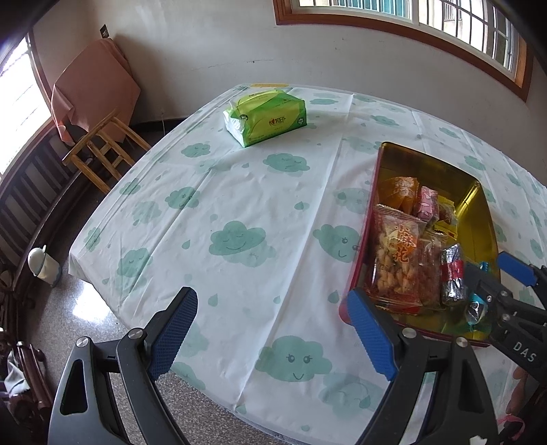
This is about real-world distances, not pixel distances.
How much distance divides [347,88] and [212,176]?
3.613ft

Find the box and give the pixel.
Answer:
[478, 219]

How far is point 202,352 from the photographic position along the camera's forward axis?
176 millimetres

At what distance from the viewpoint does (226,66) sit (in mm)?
1090

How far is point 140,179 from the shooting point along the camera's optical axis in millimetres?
347

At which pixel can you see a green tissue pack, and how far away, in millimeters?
(266, 116), 322 millimeters

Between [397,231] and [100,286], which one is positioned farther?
[100,286]

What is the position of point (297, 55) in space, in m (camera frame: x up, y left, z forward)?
(1.017, -0.144, 0.893)

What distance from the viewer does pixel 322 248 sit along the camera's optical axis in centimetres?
22.5

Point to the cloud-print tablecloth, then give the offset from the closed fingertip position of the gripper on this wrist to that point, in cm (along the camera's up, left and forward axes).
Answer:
[239, 192], offset (9.1, 4.6, 15.6)

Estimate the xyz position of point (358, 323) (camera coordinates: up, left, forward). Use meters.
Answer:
(-0.046, -0.044, 0.093)

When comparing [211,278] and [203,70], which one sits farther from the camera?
[203,70]

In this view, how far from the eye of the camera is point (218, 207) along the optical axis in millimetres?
276

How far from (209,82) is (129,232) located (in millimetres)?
1493

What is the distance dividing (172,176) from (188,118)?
0.26 m

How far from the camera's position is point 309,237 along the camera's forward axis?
0.23m

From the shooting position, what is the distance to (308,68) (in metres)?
0.94

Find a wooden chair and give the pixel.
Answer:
(102, 151)

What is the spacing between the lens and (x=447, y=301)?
0.14 metres

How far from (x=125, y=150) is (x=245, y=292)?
240.7 cm

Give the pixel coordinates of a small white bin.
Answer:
[44,265]

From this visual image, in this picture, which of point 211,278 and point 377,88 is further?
point 377,88
